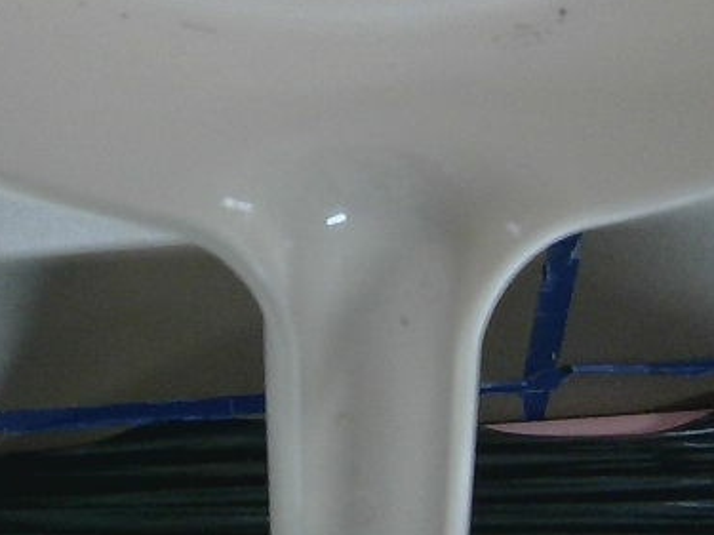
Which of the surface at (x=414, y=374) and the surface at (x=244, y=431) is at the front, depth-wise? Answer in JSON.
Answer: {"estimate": "surface at (x=414, y=374)"}
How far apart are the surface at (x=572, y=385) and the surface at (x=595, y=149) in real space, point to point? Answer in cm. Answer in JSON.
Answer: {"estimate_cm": 15.4}
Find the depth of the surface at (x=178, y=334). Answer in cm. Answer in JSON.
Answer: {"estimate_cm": 25.2}
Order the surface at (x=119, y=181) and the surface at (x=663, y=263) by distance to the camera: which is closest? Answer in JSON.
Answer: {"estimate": "surface at (x=119, y=181)"}
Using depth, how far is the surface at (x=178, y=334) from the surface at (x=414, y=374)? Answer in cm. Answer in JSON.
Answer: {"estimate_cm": 12.8}
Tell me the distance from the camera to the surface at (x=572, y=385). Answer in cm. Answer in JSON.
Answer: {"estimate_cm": 28.0}
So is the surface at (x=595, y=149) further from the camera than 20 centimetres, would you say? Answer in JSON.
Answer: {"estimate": false}
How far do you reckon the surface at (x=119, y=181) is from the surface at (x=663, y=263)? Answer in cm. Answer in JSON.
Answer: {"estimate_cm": 17.3}
